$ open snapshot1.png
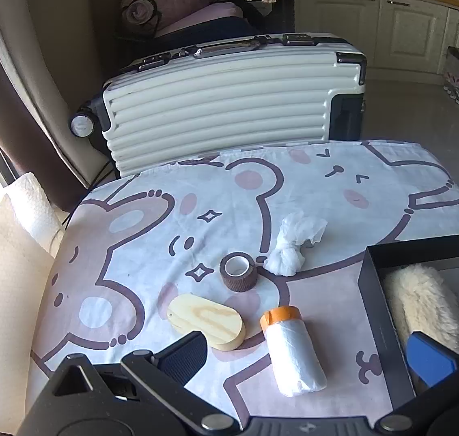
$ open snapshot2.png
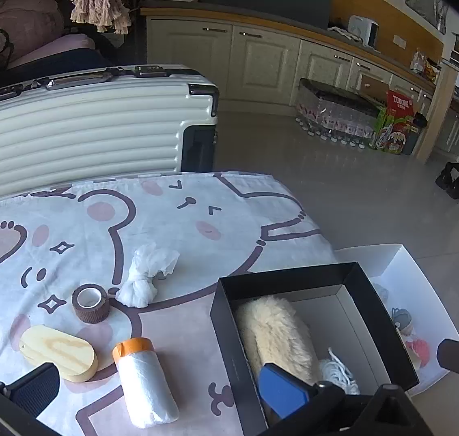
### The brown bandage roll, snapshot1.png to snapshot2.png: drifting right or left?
Left

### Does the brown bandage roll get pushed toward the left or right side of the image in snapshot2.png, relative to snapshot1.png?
Left

